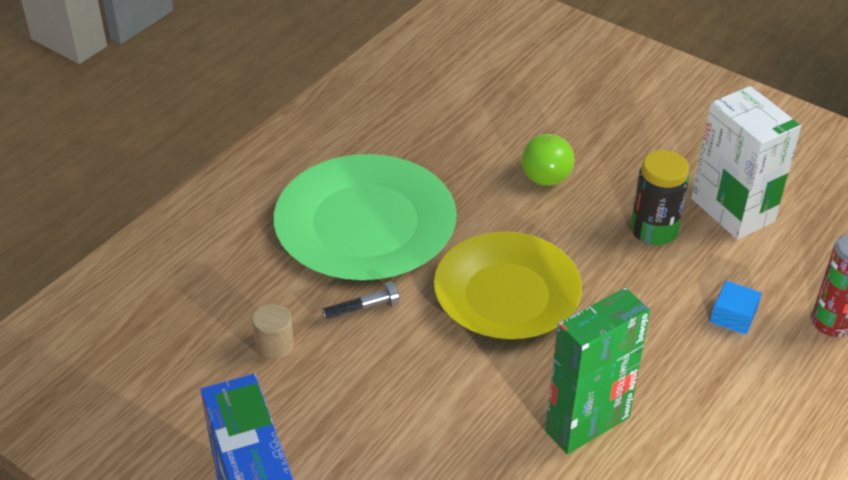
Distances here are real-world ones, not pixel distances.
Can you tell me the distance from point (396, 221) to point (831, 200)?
1.946 feet

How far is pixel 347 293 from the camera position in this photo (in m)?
1.608

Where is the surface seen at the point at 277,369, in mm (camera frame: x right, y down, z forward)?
(-174, 154, 1519)

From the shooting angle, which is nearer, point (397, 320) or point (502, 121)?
point (397, 320)

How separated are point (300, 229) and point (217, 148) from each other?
4.096 ft

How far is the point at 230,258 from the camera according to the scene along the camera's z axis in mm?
1651

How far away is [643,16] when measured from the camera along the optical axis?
324.7cm

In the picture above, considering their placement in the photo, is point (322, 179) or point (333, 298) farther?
point (322, 179)

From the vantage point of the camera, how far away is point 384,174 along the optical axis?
175.3 centimetres

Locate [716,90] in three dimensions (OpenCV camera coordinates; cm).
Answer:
(43.7, -22.3, 190.7)

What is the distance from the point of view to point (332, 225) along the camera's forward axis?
1690mm

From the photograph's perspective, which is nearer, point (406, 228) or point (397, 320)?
point (397, 320)

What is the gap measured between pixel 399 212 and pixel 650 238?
13.10 inches

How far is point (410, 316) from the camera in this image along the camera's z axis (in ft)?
5.186

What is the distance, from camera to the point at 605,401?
1.408 meters

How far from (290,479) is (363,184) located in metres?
0.644

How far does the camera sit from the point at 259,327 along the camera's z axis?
1.500 metres
